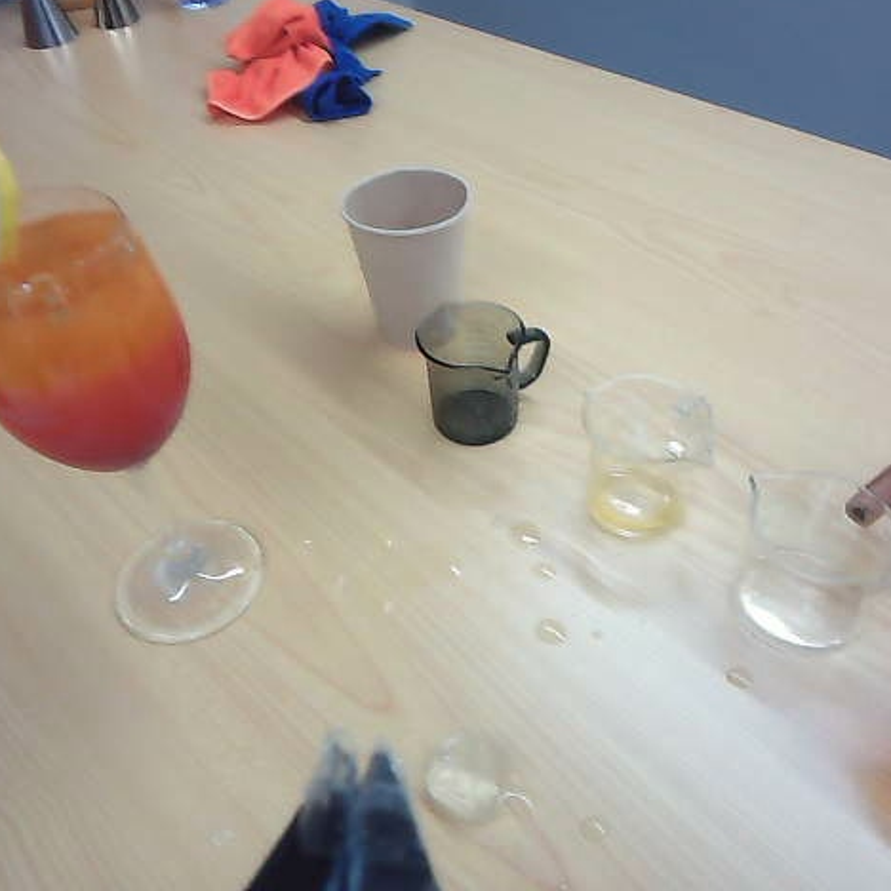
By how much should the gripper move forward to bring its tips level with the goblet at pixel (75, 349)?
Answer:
198 mm.
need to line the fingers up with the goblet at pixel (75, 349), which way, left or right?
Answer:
Left.
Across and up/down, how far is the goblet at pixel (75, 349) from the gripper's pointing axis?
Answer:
Left: 119 mm; down: 47 mm.
